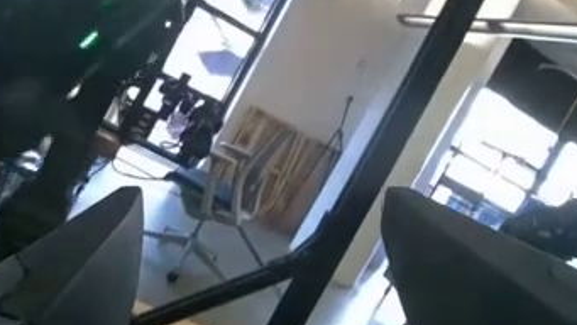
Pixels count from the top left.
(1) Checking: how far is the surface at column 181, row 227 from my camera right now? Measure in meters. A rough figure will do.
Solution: Depth: 3.7 m.
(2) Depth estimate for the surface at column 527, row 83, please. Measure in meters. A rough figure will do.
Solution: Somewhere near 4.9 m.
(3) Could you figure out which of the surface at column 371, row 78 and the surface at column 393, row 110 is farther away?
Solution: It would be the surface at column 371, row 78.
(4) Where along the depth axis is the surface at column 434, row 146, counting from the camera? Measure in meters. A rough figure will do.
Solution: The depth is 4.5 m.
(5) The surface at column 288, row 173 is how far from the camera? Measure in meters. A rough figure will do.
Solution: The camera is 4.5 m from the surface at column 288, row 173.
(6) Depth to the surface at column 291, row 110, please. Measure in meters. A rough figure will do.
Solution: Approximately 4.5 m.
